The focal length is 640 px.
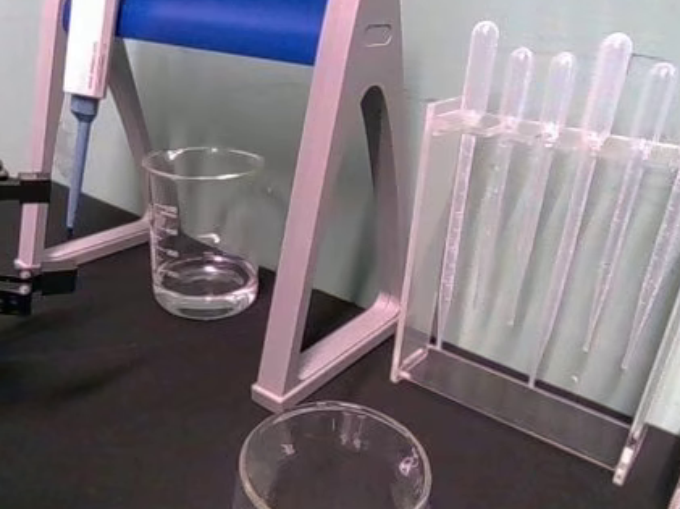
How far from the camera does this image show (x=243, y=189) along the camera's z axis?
467 millimetres

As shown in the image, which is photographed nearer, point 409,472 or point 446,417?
point 409,472

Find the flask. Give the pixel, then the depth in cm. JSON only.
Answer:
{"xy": [335, 477], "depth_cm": 16.4}

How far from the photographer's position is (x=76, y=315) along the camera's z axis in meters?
0.48

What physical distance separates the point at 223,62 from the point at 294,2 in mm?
206

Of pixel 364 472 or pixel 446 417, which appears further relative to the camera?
pixel 446 417

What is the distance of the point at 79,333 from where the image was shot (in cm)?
45.9

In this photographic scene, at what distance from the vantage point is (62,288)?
325mm

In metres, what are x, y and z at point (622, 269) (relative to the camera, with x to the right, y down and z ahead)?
(0.171, 0.009, 0.396)

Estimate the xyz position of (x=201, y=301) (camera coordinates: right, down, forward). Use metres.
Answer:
(-0.108, 0.037, 0.488)

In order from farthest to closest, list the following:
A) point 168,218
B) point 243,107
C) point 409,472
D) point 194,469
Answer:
point 243,107 → point 168,218 → point 194,469 → point 409,472

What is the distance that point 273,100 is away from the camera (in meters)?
0.54

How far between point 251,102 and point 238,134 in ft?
0.12

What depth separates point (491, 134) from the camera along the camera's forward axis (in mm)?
364

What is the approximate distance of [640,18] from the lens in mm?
361

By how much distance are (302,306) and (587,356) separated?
0.19 meters

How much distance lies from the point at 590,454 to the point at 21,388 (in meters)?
0.35

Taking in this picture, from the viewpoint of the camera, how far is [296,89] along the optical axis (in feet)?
1.72
